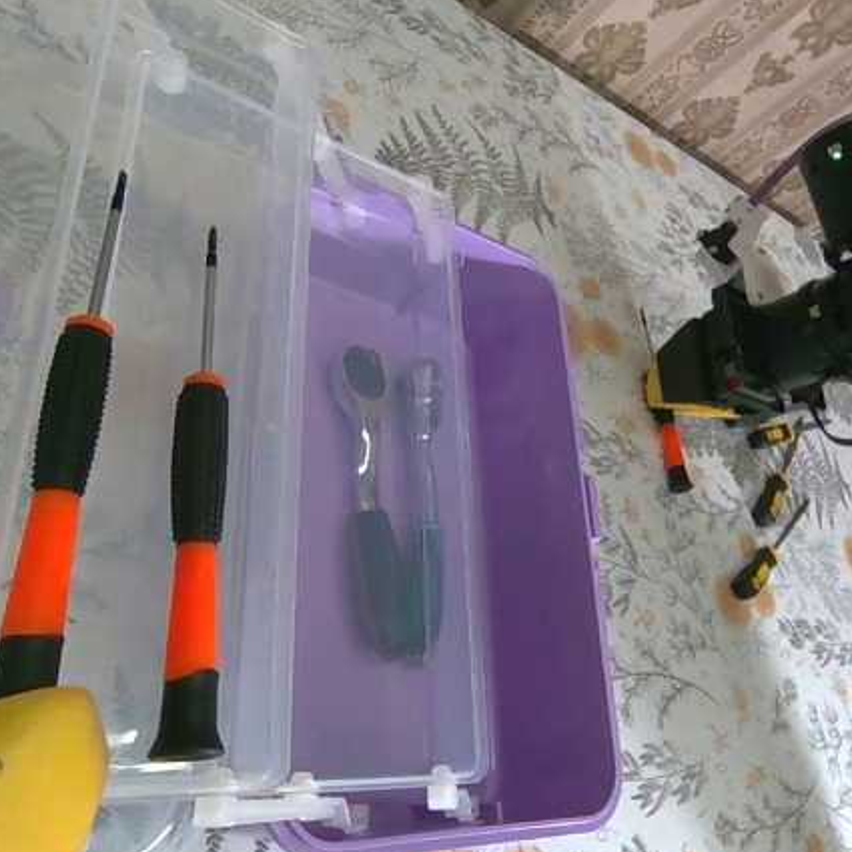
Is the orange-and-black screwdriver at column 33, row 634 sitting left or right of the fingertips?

From what I can see, left.

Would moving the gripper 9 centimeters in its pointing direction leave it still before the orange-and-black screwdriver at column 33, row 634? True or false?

false

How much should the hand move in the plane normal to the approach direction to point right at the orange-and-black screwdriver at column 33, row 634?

The gripper should go 8.4 centimeters left and 2.4 centimeters down.

